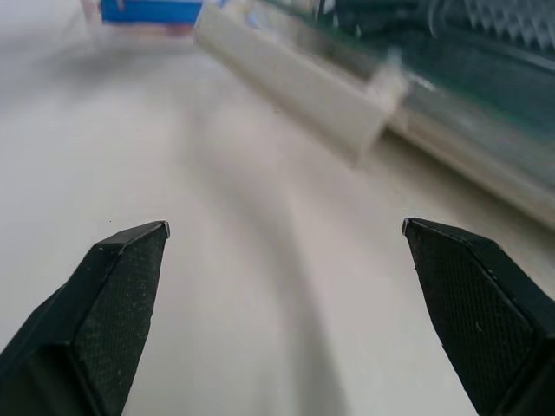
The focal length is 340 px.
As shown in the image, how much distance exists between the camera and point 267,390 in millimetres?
127

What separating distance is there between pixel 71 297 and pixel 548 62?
400 mm

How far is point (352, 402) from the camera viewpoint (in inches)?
4.96

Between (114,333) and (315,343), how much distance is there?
0.10 meters

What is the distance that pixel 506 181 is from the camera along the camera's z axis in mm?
199

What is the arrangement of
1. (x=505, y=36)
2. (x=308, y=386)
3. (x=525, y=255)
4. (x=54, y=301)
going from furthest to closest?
(x=505, y=36) > (x=525, y=255) > (x=308, y=386) > (x=54, y=301)

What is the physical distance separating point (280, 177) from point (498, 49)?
0.28 meters

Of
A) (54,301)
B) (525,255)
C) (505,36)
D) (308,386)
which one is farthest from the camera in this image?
(505,36)

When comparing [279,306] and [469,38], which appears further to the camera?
[469,38]

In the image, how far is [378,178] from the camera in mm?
220

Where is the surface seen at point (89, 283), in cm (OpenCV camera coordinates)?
(-3.4, 1.4, 6.4)

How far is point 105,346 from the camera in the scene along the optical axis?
63mm

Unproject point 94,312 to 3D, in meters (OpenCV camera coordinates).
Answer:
(-0.032, 0.019, 0.060)

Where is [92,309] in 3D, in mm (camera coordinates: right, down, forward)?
(-32, 18, 60)

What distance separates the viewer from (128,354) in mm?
73

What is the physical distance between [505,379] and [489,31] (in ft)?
1.26

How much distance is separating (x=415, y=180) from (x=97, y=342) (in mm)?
205

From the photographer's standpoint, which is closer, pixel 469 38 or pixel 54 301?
pixel 54 301

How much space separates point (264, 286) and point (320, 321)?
0.03 meters

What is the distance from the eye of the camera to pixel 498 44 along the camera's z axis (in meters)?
0.33

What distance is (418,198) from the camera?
0.684 feet

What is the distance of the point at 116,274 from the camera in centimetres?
6.9
